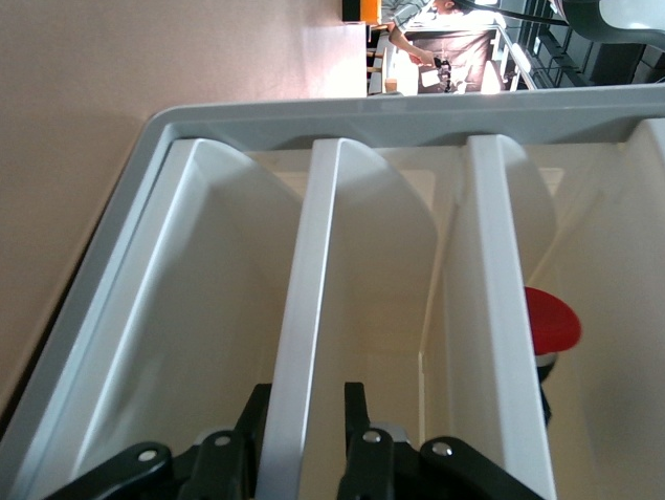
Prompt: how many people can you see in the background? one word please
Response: one

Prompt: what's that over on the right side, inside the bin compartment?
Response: it's something with a rounded red top and a dark lower part, partly hidden behind a white divider.

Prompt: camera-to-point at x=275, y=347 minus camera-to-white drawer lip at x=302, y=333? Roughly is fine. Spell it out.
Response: eleven centimetres

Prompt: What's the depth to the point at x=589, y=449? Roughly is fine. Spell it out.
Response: eighteen centimetres

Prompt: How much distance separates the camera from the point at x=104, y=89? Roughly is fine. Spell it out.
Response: sixteen centimetres

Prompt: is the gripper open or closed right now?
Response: the gripper is open.

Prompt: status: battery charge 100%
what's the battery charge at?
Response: the battery charge is at 100%.

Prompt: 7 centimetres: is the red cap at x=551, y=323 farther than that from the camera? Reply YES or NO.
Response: YES

